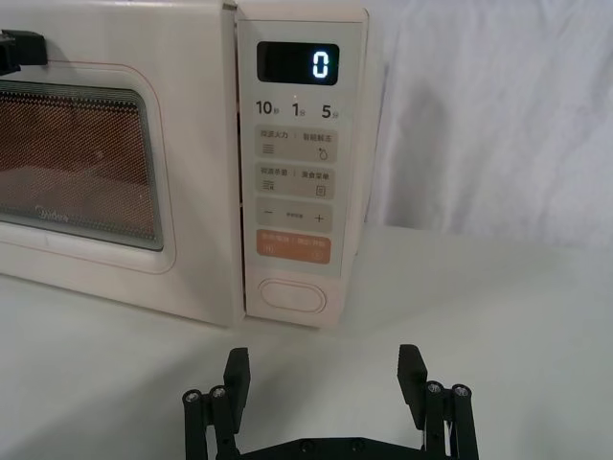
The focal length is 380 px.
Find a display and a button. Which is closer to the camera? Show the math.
Display: at (283, 61), depth ~ 23.8 cm
Button: at (283, 294), depth ~ 31.6 cm
Depths: 23.8 < 31.6
Closer to the camera: display
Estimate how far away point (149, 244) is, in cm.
33.0
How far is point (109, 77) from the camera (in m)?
0.27
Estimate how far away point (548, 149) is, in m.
0.54
